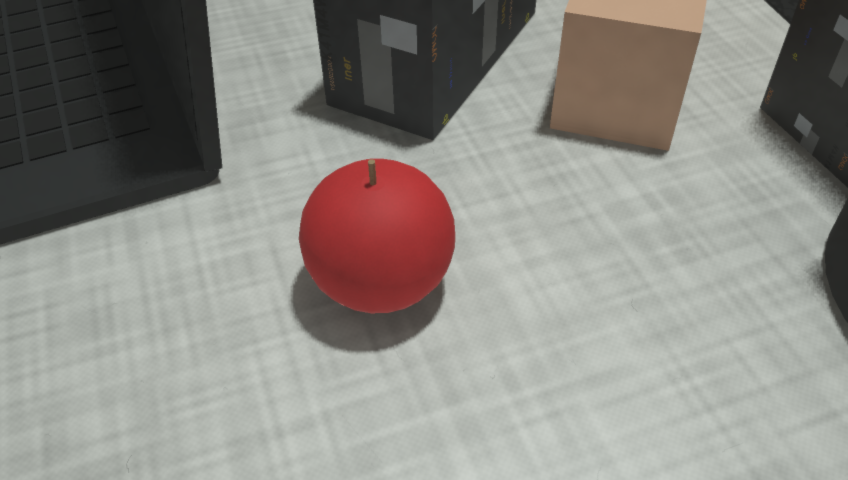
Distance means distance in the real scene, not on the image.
How far would I have to move to get from pixel x=171, y=46 to pixel x=653, y=402 in a straight line? Tell me briefly.

It comes to 10.2in.

Pixel x=706, y=59 from pixel x=382, y=96, distance? Tell me briefly.

Looks like 7.1in.

What's the length of the vector from pixel x=299, y=135 to pixel x=844, y=270? Tell me briefly.

The distance is about 9.7in.

Estimate the distance between the camera and pixel x=299, y=135. Tell me briefly.

I'd estimate 15.4in.

Could you estimate how much farther pixel x=706, y=59 is from the camera than pixel x=844, y=270? Tell me briefly.

Roughly 4.9in.

Does pixel x=171, y=46 sit beyond the 10in mark from the camera?

yes

Find the depth of pixel x=382, y=96. Tell me briefly.

The depth is 15.1in.

